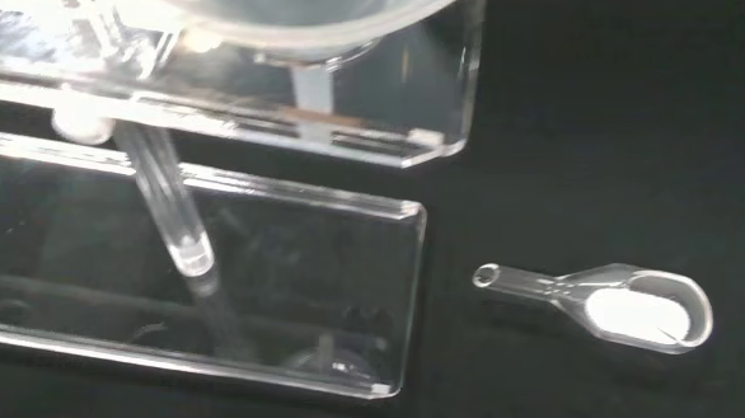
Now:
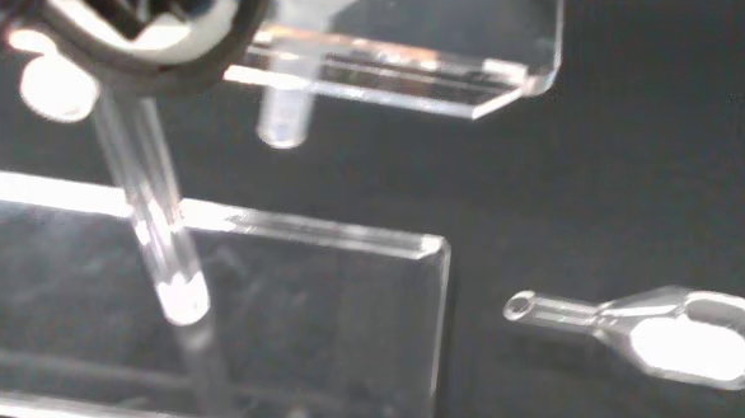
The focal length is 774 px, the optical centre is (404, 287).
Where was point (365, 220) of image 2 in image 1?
[351, 185]
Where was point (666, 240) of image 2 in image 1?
[628, 215]
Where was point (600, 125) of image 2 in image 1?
[580, 100]
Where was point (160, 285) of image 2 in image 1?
[172, 246]
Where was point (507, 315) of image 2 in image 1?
[476, 282]
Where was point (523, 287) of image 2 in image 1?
[490, 259]
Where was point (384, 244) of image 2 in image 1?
[369, 206]
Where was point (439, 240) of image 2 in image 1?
[417, 205]
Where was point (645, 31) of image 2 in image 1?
[633, 6]
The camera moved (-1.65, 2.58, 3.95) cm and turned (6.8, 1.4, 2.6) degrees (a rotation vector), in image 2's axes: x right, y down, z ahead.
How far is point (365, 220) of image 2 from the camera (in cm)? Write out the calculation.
Same point in image 1: (351, 185)
Lens distortion: small
With the camera's turn undone = (351, 185) rotated by (-6.8, -1.4, -2.6) degrees = (330, 280)
Shift in y = 280 − 220 = 60 px
Pixels from centre = 280 − 287 = -7 px
Depth = (focal length × move down − pixels from centre × move ahead) ÷ shift = (774 × 2.58 − (-7) × 3.95) ÷ 60 = (1996.92 − (-27.65)) ÷ 60 = 2024.57 ÷ 60 = 33.7 cm
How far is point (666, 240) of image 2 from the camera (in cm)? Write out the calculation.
Same point in image 1: (628, 215)
Lens distortion: small
With the camera's turn undone = (628, 215) rotated by (-6.8, -1.4, -2.6) degrees = (605, 298)
Shift in x = 605 − 666 = -61 px
Pixels from centre = 605 − 404 = 201 px
Depth = (focal length × move right − pixels from centre × move ahead) ÷ shift = (774 × (-1.65) − 201 × 3.95) ÷ (-61) = (-1277.1 − 793.95) ÷ (-61) = -2071.05 ÷ (-61) = 34.0 cm
